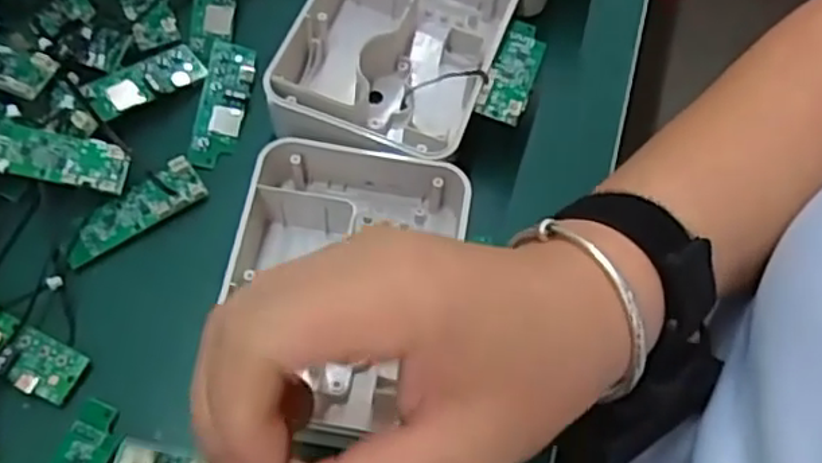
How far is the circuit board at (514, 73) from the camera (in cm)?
41.1
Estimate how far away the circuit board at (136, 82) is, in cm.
41.4
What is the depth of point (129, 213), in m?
0.378
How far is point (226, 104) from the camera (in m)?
0.414
